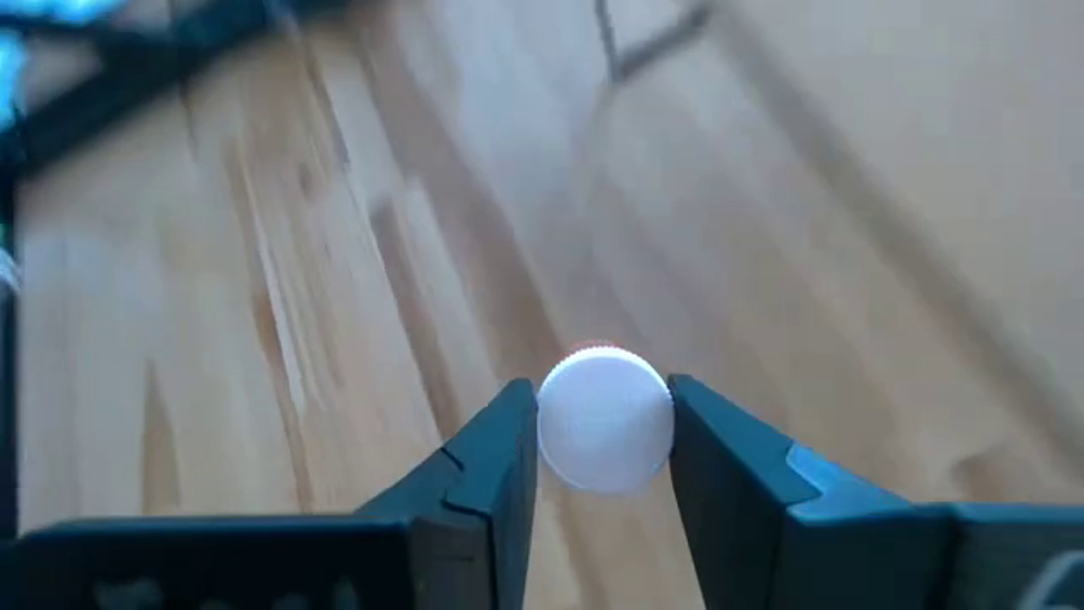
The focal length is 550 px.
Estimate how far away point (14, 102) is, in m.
0.51
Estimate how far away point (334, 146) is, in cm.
40.6
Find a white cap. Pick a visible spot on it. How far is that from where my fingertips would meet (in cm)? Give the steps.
Where the fingertips would meet: at (604, 401), depth ≈ 10.9 cm
White cap: at (603, 392), depth ≈ 9.9 cm
Forward = object depth − fingertip depth = 9.9 − 10.9 = -1.0 cm
Right of the fingertips ≈ -0.1 cm
Down from the fingertips ≈ -0.3 cm
Distance = √(forward² + right² + down²) = √((-1.0)² + (-0.1)² + (-0.3)²) = 1.0 cm
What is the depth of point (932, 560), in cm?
4.1
